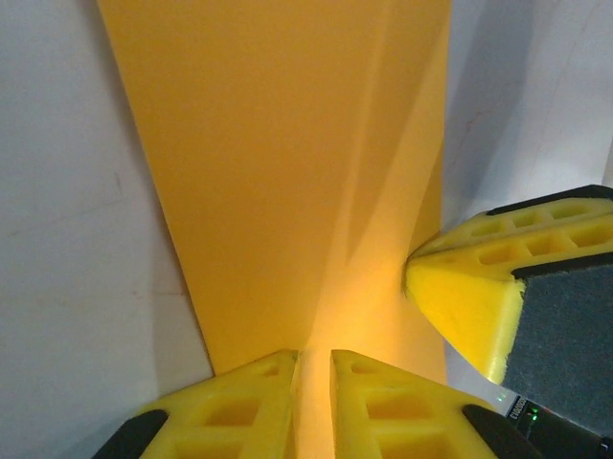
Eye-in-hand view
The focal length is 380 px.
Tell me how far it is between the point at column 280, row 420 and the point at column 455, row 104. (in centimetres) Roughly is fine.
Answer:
Approximately 11 centimetres.
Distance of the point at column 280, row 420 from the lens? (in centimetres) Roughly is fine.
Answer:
Approximately 6 centimetres.
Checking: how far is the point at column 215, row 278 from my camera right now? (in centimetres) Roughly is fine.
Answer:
Approximately 7 centimetres.
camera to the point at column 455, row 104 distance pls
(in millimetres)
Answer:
Approximately 126 millimetres.
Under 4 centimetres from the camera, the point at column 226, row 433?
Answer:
Nope.
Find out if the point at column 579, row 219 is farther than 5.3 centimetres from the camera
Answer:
Yep.
